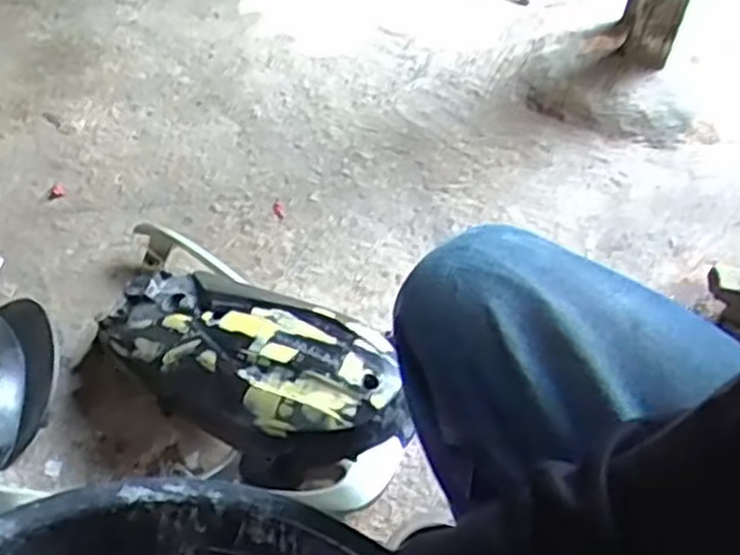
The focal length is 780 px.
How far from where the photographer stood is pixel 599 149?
1280 mm

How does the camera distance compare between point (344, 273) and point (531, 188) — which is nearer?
point (344, 273)

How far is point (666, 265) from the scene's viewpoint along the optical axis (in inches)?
43.85

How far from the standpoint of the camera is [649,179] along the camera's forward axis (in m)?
1.262

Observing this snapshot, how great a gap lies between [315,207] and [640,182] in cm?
54.1

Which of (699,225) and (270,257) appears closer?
(270,257)

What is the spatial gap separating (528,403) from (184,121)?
3.001 feet

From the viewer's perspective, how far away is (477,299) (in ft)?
1.422

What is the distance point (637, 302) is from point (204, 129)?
89.5cm

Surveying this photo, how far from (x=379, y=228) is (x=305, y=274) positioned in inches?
5.63

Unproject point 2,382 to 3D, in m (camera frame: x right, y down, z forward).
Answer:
(-0.399, 0.114, 0.844)

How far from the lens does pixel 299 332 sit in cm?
73.2

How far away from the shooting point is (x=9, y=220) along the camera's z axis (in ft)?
3.390

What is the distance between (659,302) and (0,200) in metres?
0.909

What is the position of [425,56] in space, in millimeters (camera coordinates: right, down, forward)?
(101, -403, 1422)

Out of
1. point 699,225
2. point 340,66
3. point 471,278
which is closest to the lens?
point 471,278

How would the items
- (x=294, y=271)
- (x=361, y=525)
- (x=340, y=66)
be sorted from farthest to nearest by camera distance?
(x=340, y=66)
(x=294, y=271)
(x=361, y=525)

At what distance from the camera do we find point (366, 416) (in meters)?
0.664

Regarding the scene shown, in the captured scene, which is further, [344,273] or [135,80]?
[135,80]

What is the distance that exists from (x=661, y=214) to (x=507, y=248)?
0.842 meters

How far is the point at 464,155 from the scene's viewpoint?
123.9cm

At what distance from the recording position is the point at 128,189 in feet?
3.597

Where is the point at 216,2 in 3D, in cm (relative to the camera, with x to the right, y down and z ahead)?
(-28.0, -50.2, 141.9)
